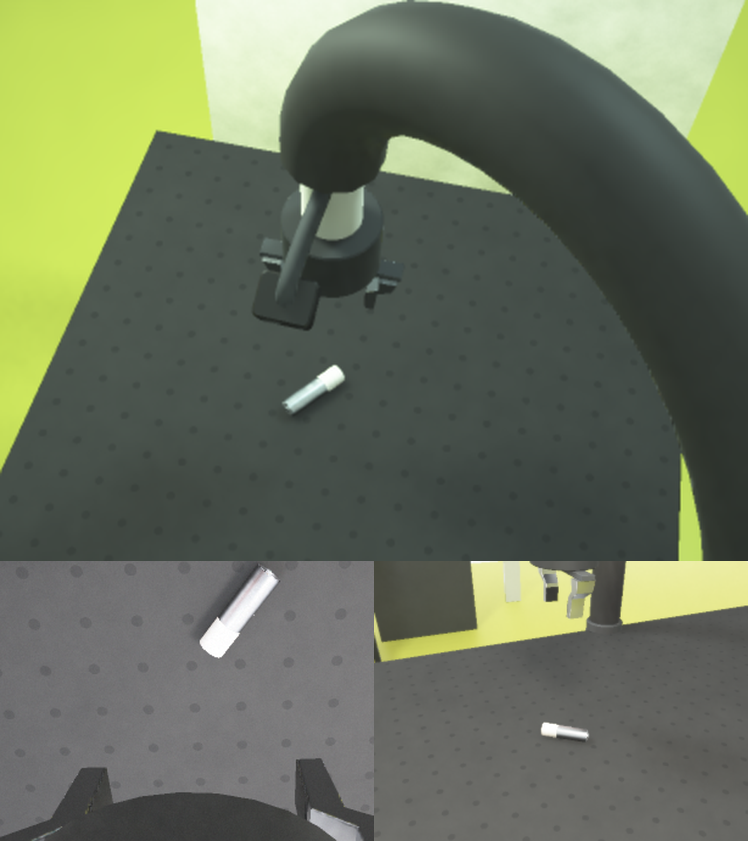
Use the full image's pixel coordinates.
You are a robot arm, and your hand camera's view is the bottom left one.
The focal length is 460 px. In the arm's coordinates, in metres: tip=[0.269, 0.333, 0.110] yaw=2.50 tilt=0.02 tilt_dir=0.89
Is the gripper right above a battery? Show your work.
Battery: at (239, 610)
Going straight down, the gripper lands at: (213, 610)
Error right in the image: about 0.017 m
Error up in the image: about 0.005 m
Image right, in the arm's axes = (cos(yaw), sin(yaw)) = (cos(2.50), sin(2.50)) = (-0.801, 0.598)
Image up, in the arm's axes = (-sin(yaw), cos(yaw)) = (-0.598, -0.801)
Move = error right * image right + error up * image up = 0.017 * (-0.801, 0.598) + 0.005 * (-0.598, -0.801) = (-0.017, 0.006) m
Goal = tip + move = (0.269, 0.333) + (-0.017, 0.006) = (0.252, 0.339) m
Distance to move = sqrt((-0.017)^2 + 0.006^2) = 0.018 m
Lined up (within 0.02 m)? 0.018 < 0.02, so yes
